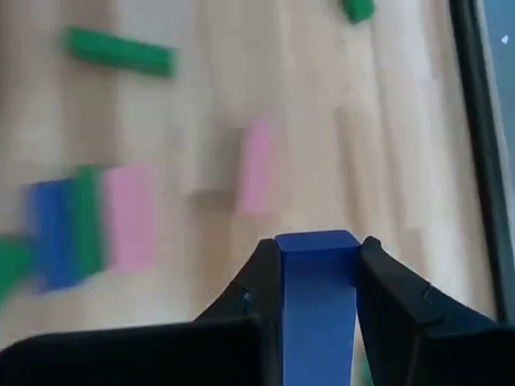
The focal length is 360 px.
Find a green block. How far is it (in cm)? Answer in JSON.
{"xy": [98, 48], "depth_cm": 25.4}
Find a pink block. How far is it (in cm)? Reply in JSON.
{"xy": [126, 189], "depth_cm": 25.9}
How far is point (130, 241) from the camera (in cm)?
25.1
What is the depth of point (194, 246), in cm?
27.7
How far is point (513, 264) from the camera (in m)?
0.341
